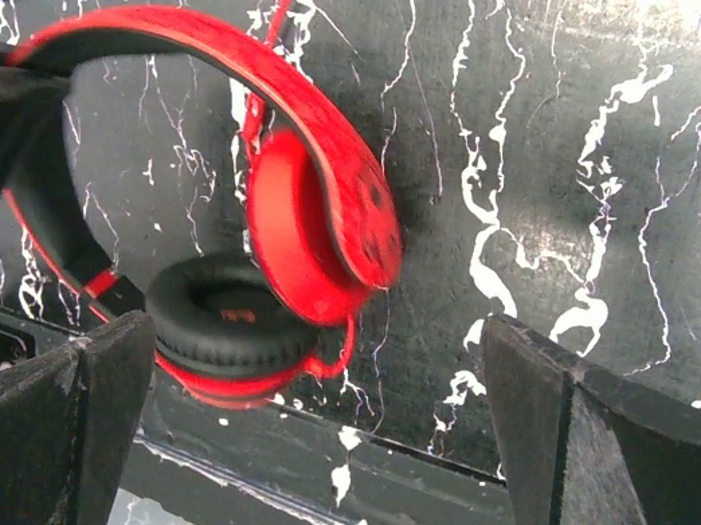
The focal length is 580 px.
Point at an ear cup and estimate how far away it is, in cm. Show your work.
Position in the image: (317, 288)
Endpoints: (260, 153), (336, 325)
Apparent span = sqrt((336 - 260)^2 + (325 - 153)^2) = 188 px
Physical span ≈ 7.8 cm
Distance = focal length * physical span / apparent span = 580 * 7.8 / 188 = 24.1 cm
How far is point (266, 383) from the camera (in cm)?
25.8
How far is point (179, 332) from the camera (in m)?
0.250
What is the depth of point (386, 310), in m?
0.312
